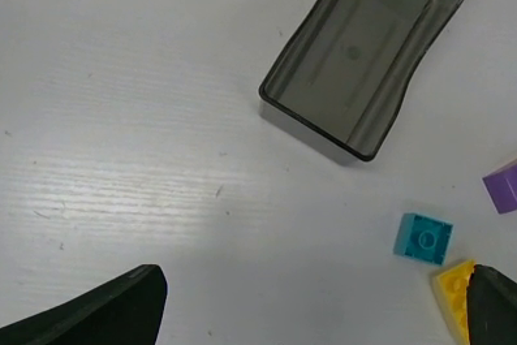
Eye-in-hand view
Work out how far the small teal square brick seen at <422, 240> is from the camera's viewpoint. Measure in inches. 14.6 in
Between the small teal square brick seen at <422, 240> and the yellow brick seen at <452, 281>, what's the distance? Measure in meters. 0.037 m
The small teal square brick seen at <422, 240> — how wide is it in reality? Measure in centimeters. 3.7 cm
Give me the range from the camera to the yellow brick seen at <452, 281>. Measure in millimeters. 370 mm
